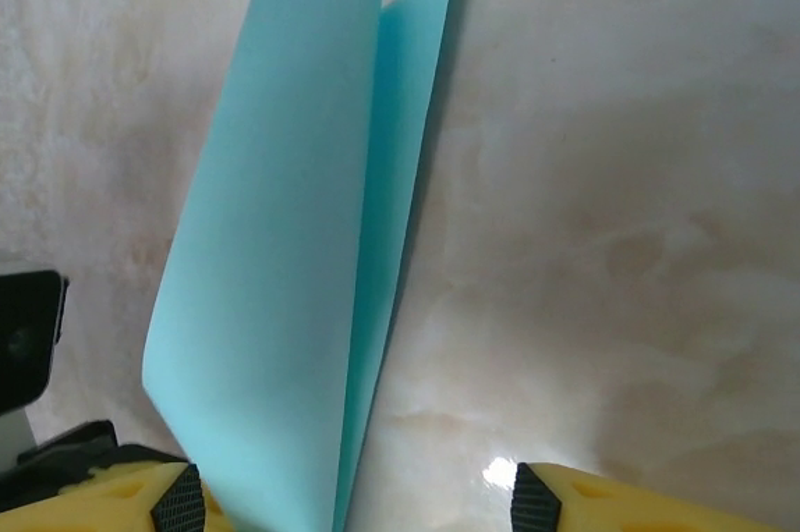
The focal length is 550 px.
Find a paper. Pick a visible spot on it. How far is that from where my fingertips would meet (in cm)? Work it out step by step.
Where the fingertips would meet: pixel (359, 491), depth: about 9.3 cm
Paper: pixel (248, 418), depth: about 12.0 cm
Ahead = object depth - fingertip depth = 12.0 - 9.3 = 2.7 cm
Right of the fingertips: about -2.4 cm
Down from the fingertips: about -0.6 cm
Straight-line distance = sqrt(ahead^2 + right^2 + down^2) = sqrt(2.7^2 + (-2.4)^2 + (-0.6)^2) = 3.7 cm
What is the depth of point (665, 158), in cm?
8.5
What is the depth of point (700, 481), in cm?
8.6
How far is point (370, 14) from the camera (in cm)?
11.0
